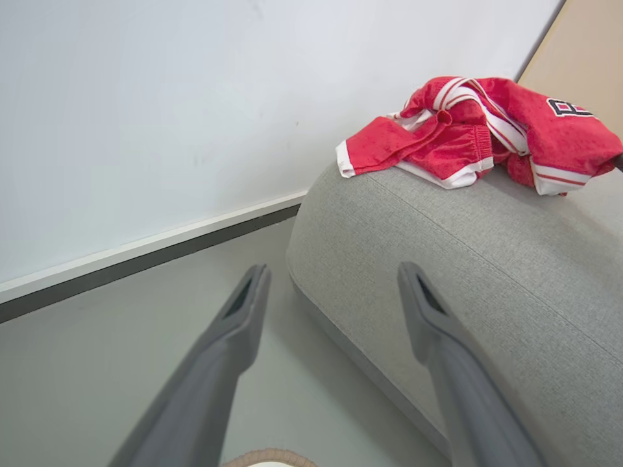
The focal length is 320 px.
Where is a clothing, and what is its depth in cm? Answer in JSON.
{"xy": [464, 130], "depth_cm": 37.5}
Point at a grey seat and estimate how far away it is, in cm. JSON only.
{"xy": [528, 272], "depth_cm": 32.4}
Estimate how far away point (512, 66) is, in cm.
125.0
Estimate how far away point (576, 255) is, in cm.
34.2
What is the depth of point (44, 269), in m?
0.444
